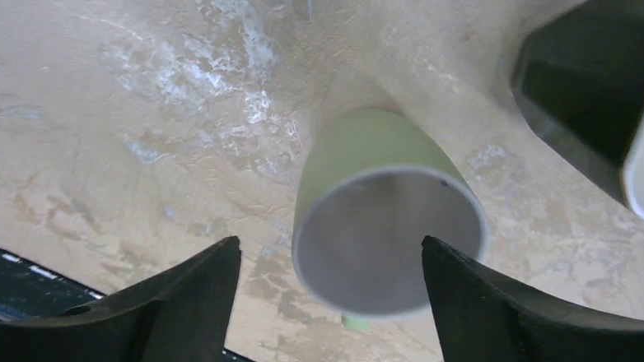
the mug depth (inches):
6.9
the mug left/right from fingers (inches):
0.4 right
